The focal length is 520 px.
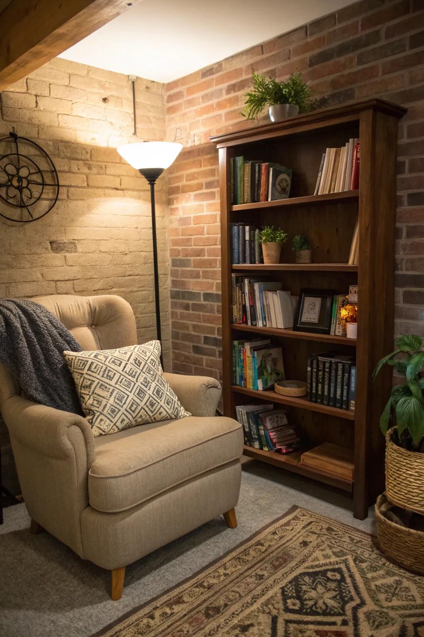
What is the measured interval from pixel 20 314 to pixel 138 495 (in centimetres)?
101

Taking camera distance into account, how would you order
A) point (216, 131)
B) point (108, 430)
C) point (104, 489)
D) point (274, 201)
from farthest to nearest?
point (216, 131) > point (274, 201) > point (108, 430) > point (104, 489)

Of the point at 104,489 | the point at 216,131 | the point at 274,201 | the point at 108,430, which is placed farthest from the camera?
the point at 216,131

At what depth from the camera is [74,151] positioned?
310 cm

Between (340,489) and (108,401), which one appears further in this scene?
(340,489)

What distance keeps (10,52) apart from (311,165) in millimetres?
1514

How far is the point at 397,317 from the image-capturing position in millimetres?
2441

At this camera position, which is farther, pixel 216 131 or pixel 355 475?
pixel 216 131

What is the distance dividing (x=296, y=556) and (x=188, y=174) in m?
2.38

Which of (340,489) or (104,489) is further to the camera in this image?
(340,489)

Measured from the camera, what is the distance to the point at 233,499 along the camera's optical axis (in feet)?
7.64

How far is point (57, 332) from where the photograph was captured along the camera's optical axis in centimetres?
244

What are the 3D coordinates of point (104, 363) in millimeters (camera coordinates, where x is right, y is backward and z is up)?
(-472, -2311, -198)

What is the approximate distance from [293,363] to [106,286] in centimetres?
127

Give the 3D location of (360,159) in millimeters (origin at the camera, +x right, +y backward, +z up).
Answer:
(632, -2238, 678)

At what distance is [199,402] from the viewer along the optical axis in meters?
2.45

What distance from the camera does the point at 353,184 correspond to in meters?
2.33

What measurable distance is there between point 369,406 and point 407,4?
5.79ft

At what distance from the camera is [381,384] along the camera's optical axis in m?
2.42

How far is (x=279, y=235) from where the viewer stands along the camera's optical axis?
107 inches

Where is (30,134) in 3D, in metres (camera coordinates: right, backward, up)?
(-1.00, -2.89, 1.01)

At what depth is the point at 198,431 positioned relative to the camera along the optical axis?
7.17ft

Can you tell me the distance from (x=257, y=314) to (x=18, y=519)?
157 centimetres
